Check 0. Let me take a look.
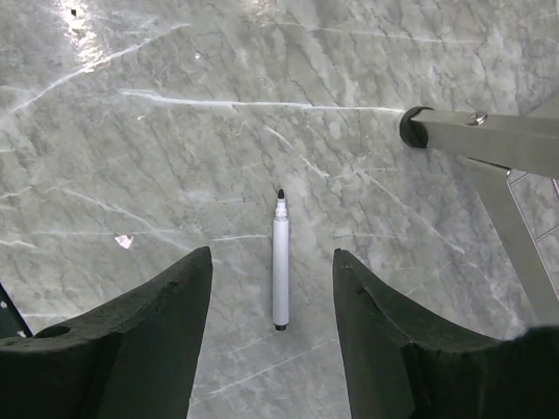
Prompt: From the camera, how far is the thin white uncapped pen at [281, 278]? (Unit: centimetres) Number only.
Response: 24.8

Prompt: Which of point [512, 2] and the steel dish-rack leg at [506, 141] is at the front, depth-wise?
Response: steel dish-rack leg at [506, 141]

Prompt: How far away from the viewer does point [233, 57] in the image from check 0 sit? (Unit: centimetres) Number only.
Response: 21.2

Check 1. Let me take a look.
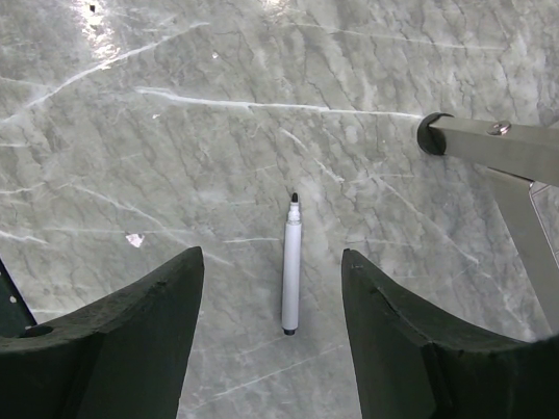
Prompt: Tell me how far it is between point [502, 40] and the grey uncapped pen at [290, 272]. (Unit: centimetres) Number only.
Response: 17.5

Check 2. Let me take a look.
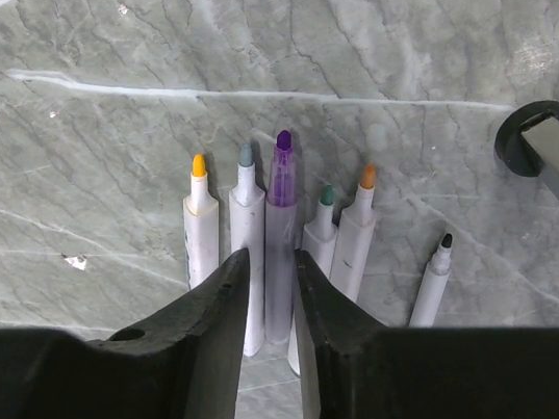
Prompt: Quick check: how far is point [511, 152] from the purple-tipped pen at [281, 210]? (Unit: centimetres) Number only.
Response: 7.6

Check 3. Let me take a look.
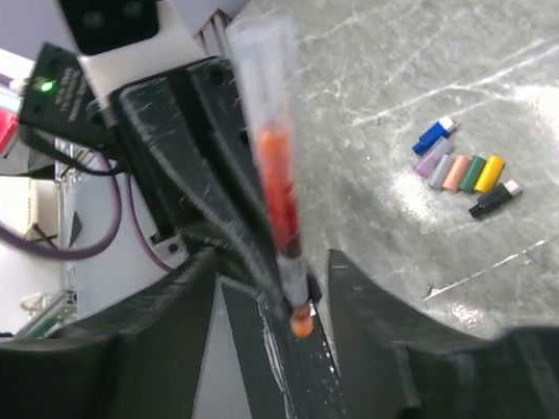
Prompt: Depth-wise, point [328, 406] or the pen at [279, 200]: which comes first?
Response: pen at [279, 200]

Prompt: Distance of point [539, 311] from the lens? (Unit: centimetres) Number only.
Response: 29.2

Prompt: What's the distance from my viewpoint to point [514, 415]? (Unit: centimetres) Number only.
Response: 3.3

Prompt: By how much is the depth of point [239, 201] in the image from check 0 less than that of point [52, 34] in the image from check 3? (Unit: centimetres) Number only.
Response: 38.5

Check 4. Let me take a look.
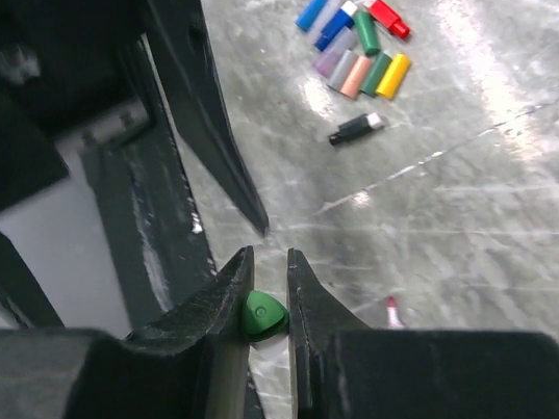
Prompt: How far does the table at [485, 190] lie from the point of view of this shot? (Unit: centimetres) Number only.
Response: 26.7

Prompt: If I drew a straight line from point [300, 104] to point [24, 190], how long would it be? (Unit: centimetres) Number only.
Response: 21.7

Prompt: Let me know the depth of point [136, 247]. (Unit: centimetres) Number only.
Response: 41.0

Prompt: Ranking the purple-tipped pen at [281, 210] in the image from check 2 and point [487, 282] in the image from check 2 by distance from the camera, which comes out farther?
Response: point [487, 282] in the image from check 2

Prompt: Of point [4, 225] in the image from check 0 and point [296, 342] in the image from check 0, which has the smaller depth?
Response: point [4, 225] in the image from check 0

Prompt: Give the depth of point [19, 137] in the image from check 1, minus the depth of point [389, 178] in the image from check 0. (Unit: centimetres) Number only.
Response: -3.3

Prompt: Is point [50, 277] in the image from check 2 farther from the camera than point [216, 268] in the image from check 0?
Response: no

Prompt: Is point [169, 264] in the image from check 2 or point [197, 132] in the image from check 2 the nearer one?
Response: point [197, 132] in the image from check 2

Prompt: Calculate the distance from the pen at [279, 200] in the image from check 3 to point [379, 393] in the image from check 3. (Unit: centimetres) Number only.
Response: 7.3

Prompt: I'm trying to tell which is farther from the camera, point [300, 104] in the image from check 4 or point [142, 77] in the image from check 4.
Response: point [142, 77] in the image from check 4

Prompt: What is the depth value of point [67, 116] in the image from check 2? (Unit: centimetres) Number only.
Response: 13.3

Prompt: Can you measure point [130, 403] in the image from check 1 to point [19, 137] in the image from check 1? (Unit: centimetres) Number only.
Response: 17.8

